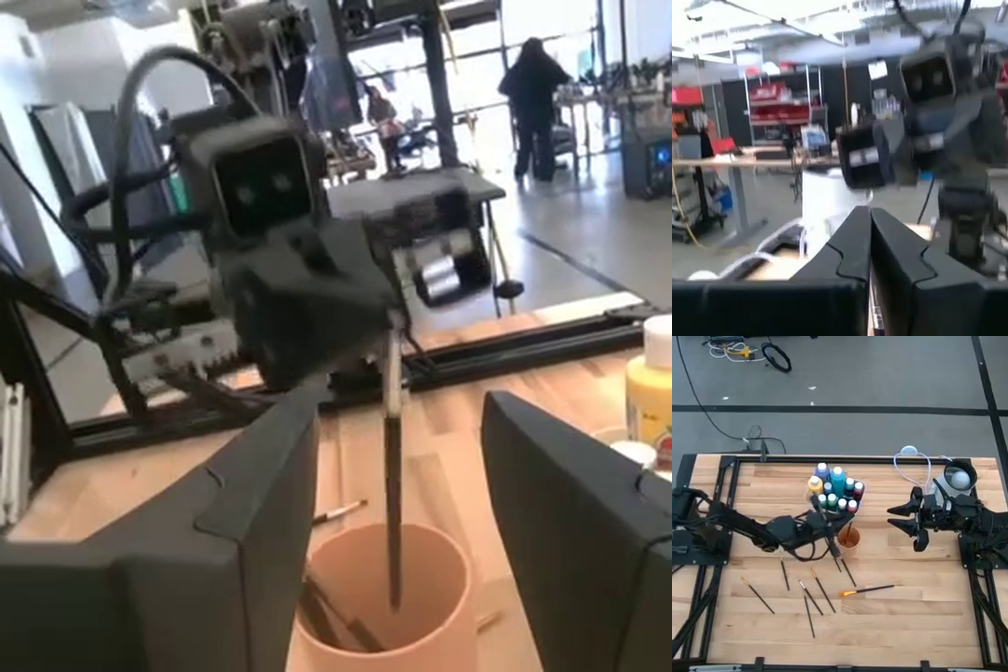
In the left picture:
Q: Hey, is the peach cup at pixel (377, 596) within 3 in of your fingertips right now?
(A) Yes (B) No
A: (B) No
